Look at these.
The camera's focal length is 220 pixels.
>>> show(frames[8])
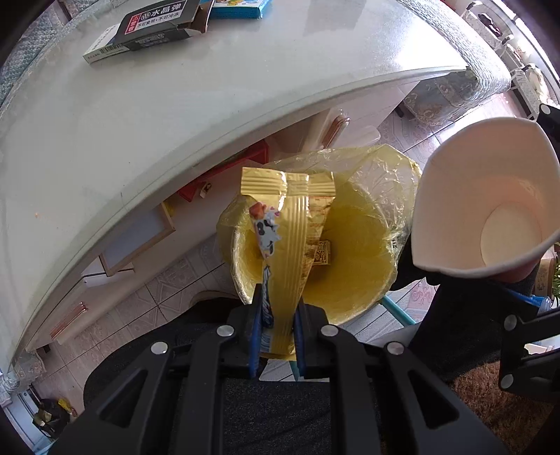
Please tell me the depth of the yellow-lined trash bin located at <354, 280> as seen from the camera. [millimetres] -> It's about 366 mm away.
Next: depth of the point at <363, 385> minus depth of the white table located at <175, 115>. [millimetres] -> Close to -76 mm.
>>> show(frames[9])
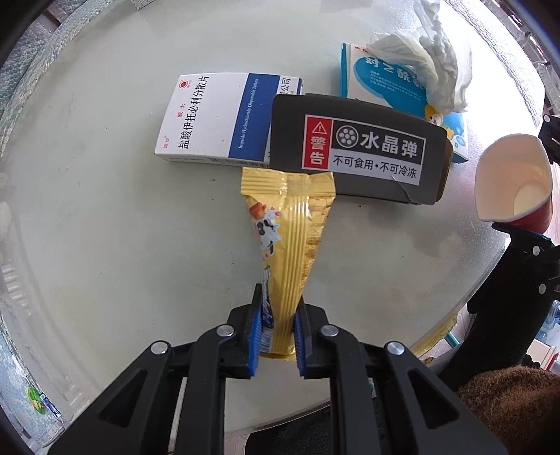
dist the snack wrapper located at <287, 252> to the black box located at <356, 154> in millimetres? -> Around 61 mm, point to point.
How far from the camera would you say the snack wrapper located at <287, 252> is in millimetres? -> Close to 85 mm.
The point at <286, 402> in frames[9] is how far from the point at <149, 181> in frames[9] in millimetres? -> Around 216 mm.
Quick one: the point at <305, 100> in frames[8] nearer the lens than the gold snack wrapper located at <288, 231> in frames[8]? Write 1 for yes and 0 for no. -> 0
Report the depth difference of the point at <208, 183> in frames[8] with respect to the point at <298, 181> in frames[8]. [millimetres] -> Approximately 392 mm.
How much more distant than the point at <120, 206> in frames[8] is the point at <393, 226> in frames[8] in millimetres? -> Approximately 169 mm.
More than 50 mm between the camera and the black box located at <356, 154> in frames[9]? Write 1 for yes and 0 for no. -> 1
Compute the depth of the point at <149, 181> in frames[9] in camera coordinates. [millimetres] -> Estimated at 134 mm.
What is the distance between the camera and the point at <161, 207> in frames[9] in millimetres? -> About 136 mm from the camera.
